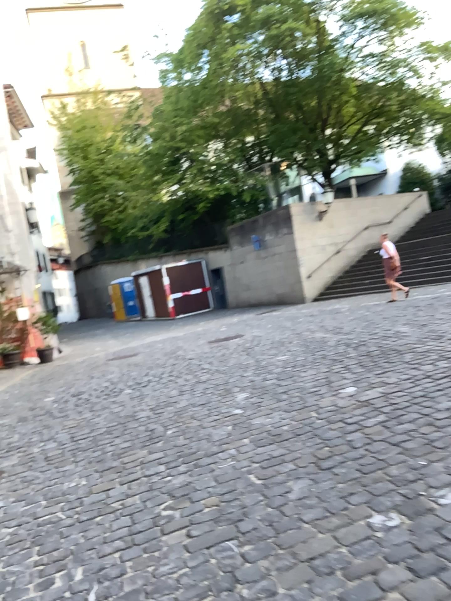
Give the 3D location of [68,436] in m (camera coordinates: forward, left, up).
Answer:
(4.72, 1.46, -1.34)

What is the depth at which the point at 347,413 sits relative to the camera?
379 cm

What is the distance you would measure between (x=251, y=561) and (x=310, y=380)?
9.52 feet

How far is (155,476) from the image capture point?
3.32 meters

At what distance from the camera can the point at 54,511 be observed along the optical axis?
311 centimetres

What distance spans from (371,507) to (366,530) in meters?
0.19

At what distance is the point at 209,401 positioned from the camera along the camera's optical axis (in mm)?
4941

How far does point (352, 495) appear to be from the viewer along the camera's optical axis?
2551 mm

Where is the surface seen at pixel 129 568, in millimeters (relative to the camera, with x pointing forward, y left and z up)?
(2332, 441, -1271)

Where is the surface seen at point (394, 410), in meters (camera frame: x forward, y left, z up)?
(3.63, -1.23, -0.84)

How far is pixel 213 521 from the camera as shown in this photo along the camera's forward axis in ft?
8.46

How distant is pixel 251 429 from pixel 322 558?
1.79m

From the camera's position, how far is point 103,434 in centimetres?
454

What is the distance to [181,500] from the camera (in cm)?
289

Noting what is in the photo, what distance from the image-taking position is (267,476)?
2.97 meters
